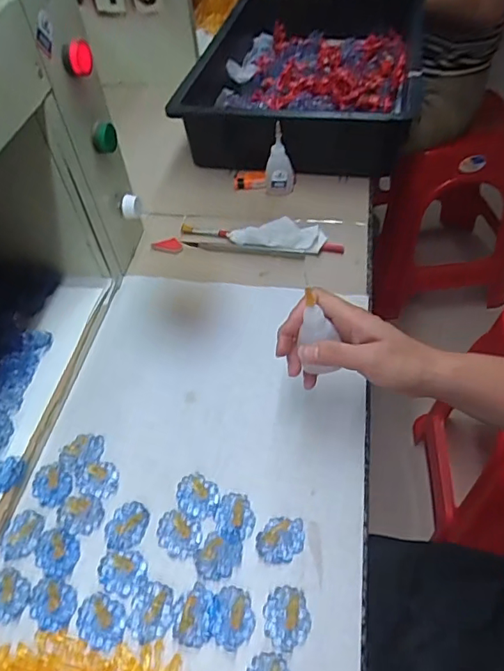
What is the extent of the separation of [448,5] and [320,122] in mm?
235

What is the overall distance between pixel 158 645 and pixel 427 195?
1.067 metres

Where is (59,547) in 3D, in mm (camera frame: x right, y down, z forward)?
(-146, 161, 388)

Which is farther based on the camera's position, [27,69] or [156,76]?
[156,76]

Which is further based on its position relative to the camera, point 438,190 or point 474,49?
point 438,190

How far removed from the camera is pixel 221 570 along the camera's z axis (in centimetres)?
36.9

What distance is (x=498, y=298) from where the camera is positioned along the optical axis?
139.7 cm

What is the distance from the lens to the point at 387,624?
442mm

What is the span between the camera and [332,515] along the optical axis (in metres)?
0.392

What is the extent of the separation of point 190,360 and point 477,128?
0.878 metres

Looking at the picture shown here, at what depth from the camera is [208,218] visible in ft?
2.093

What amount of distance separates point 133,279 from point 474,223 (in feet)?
4.113

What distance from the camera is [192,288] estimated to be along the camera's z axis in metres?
0.547

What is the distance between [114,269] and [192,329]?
12.4cm

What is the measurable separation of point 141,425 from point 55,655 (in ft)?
0.585

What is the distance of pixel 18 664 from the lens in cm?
33.8

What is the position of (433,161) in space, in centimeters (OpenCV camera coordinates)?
(37.7, -36.0, 106.1)

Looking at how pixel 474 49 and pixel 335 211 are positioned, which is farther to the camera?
pixel 474 49

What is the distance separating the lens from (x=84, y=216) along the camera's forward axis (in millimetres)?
496

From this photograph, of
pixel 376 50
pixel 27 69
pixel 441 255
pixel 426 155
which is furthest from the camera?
pixel 441 255

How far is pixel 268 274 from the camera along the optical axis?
0.576 metres

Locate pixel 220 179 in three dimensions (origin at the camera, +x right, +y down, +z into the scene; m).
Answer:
(-0.043, -0.215, 0.708)

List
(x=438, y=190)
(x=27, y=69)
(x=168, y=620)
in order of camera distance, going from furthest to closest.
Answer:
(x=438, y=190), (x=27, y=69), (x=168, y=620)
